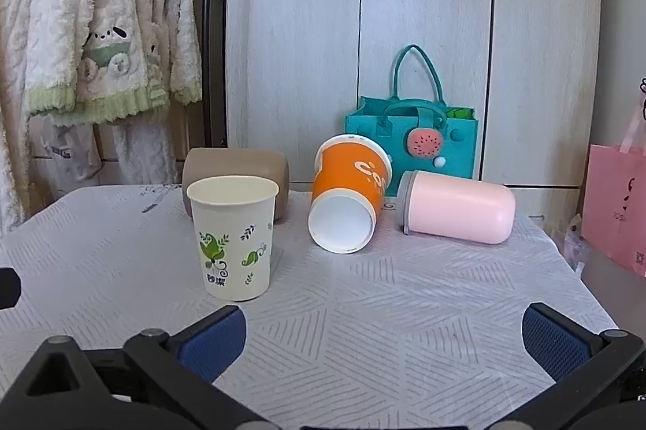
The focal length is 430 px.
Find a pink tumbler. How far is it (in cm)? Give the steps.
Position in the image: (433, 203)
Endpoints: (397, 200), (514, 214)
Size in pixels = sqrt((514 - 397)^2 + (214 - 200)^2) = 118 px
Actual size: about 11.6 cm
Depth = focal length * actual size / size in pixels = 430 * 11.6 / 118 = 42.3 cm
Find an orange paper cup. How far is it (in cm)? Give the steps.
Position in the image: (353, 167)
Endpoints: (313, 183), (380, 205)
Size in pixels = sqrt((380 - 313)^2 + (205 - 183)^2) = 71 px
Actual size: about 6.7 cm
Depth = focal length * actual size / size in pixels = 430 * 6.7 / 71 = 40.6 cm
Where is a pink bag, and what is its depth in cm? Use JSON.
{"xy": [629, 206], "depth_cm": 88.0}
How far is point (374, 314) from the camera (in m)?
0.303
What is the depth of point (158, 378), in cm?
6.4
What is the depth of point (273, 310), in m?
0.297
